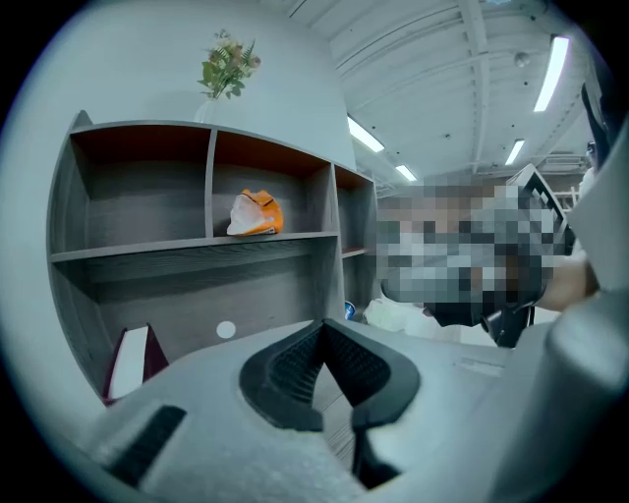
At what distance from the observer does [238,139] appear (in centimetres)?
24.2

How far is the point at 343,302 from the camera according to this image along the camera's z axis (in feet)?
1.412

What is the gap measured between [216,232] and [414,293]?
393 mm

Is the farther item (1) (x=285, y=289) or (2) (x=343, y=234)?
(2) (x=343, y=234)

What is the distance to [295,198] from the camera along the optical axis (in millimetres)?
471

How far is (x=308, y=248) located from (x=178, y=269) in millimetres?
365

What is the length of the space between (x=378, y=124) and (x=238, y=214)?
114.49 inches

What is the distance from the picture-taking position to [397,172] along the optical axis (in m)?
3.626

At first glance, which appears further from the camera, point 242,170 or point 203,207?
point 242,170

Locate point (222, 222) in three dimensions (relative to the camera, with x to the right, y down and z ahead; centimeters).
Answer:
(-23.1, -7.0, 32.7)

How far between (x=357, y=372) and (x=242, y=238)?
25.1cm

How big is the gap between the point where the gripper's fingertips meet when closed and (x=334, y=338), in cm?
2.0

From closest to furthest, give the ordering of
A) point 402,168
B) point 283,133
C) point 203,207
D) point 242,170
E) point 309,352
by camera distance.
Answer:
point 309,352, point 203,207, point 242,170, point 283,133, point 402,168

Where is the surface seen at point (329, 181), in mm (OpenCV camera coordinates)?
(38, -202, 407)

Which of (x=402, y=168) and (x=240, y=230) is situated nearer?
(x=240, y=230)

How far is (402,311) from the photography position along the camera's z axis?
459 mm

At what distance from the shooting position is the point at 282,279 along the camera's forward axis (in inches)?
17.18

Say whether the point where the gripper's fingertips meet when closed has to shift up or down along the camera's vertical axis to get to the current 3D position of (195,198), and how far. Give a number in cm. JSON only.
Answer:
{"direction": "up", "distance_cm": 17.5}

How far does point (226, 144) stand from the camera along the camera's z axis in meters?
0.249

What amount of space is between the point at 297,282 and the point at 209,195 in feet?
1.142

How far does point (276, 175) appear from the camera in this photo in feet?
1.385

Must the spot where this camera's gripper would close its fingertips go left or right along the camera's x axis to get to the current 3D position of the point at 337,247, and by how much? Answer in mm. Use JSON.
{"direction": "right", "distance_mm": 51}

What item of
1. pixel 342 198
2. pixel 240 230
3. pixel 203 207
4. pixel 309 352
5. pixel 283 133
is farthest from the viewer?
pixel 342 198

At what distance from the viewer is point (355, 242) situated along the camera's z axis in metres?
0.663

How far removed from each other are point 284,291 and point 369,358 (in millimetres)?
408

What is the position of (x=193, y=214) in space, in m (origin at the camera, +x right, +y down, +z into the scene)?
(-0.285, -0.083, 0.280)

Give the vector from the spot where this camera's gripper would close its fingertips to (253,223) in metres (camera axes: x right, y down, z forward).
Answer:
(-0.115, -0.099, 0.127)
